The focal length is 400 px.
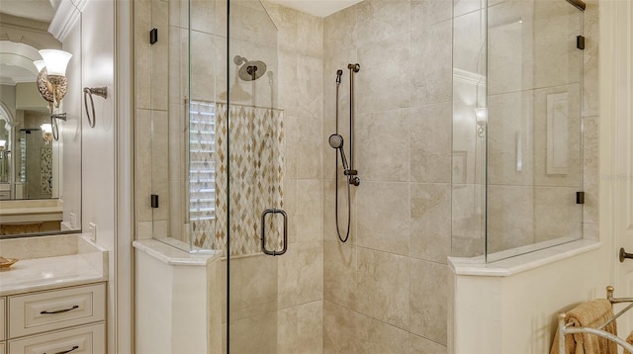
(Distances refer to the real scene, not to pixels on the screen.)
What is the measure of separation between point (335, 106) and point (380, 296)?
4.61 ft

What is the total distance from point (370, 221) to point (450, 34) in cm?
130

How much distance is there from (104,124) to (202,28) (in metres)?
1.01

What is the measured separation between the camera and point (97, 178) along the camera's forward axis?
90.4 inches

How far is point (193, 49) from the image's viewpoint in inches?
62.2

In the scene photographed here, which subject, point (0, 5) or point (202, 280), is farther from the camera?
point (0, 5)

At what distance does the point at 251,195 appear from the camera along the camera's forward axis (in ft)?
5.49

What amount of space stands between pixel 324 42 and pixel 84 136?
183cm

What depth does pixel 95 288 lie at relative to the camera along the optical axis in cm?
209

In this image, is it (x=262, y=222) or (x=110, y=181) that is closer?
(x=262, y=222)

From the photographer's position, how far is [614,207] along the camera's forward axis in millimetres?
1921

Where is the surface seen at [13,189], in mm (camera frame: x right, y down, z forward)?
(-1781, 73, 2342)

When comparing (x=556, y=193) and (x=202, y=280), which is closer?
(x=202, y=280)

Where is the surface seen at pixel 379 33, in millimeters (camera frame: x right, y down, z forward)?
(427, -978, 2707)

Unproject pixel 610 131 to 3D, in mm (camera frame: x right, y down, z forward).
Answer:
(1397, -218, 1892)

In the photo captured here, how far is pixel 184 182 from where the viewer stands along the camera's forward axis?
5.71ft

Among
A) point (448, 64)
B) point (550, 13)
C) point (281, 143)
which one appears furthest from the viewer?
point (281, 143)

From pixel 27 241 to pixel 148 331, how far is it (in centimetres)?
110

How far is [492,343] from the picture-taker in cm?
135

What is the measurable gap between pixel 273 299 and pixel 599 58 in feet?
6.48

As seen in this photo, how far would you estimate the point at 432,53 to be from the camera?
94.1 inches

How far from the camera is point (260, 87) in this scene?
178 cm

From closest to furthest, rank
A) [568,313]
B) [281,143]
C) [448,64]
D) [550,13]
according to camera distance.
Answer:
1. [568,313]
2. [550,13]
3. [448,64]
4. [281,143]
